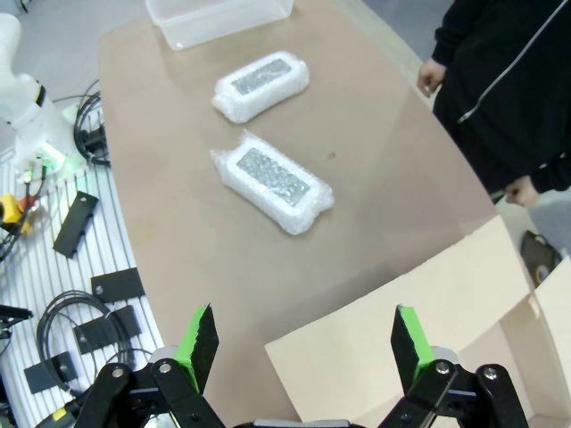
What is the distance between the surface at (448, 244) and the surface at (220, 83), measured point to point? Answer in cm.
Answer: 46.8 centimeters
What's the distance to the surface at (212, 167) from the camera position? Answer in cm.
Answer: 51.6 centimeters
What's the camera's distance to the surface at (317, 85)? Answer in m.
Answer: 0.582 meters
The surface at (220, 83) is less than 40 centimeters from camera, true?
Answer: No
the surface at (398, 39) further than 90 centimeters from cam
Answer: Yes
